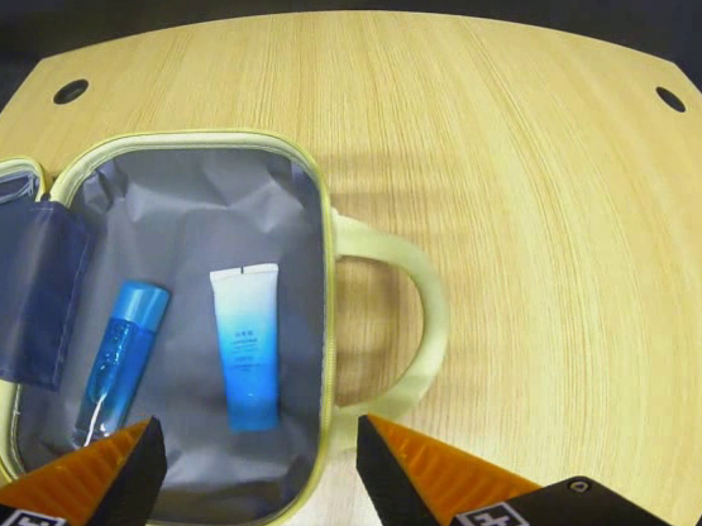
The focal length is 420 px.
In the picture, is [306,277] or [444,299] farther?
[306,277]

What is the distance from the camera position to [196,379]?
24.9 cm

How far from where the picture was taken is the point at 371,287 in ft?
0.985

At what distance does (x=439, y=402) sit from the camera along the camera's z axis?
26.5cm

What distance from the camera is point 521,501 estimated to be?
0.079 meters

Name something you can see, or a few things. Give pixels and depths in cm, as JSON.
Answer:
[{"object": "yellow-green suitcase", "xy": [184, 147], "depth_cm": 27.3}, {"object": "white-and-blue tube", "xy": [247, 345], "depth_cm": 24.6}, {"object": "wooden table", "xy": [576, 232], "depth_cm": 32.5}, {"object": "blue bottle", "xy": [120, 358], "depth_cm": 22.9}]

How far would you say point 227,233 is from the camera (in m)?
0.298

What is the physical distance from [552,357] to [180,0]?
600mm

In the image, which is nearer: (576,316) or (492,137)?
(576,316)

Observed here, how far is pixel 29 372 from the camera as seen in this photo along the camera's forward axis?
190mm

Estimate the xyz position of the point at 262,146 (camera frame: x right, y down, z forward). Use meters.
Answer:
(-0.059, -0.093, 0.268)

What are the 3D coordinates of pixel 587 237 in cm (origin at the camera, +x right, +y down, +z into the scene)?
(21.8, -2.4, 32.3)

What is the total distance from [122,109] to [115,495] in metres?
0.463

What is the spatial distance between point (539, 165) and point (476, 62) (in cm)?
17.5

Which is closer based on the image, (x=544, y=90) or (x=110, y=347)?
(x=110, y=347)

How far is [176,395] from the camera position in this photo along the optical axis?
0.799 ft

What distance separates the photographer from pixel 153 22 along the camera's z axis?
41.9cm

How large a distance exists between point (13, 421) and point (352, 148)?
0.363 m
